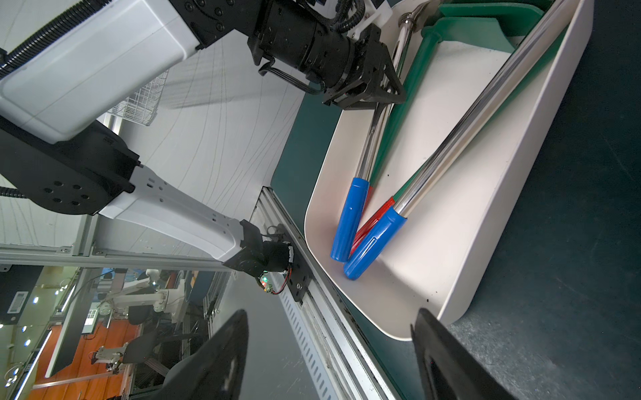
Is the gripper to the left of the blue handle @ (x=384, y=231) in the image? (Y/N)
Y

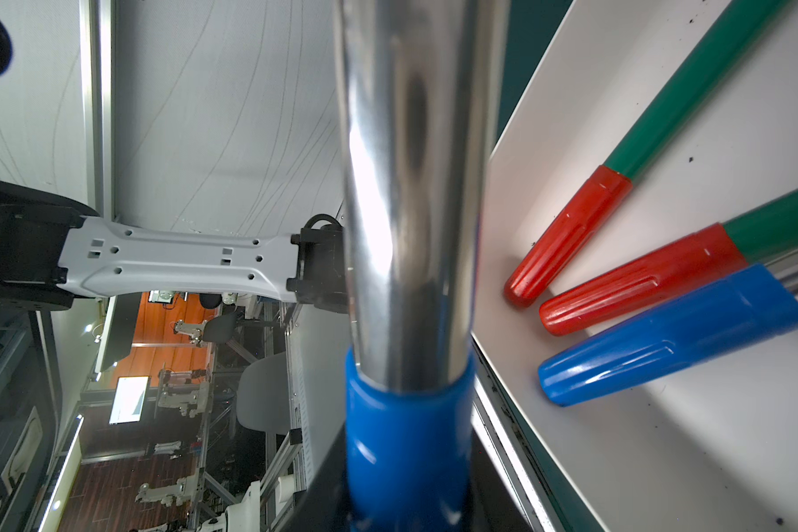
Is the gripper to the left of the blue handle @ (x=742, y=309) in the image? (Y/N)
Y

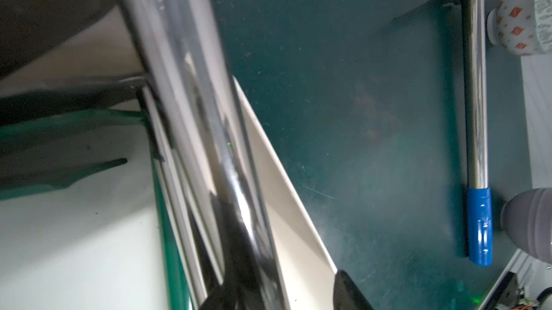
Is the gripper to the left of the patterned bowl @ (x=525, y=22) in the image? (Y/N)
Y

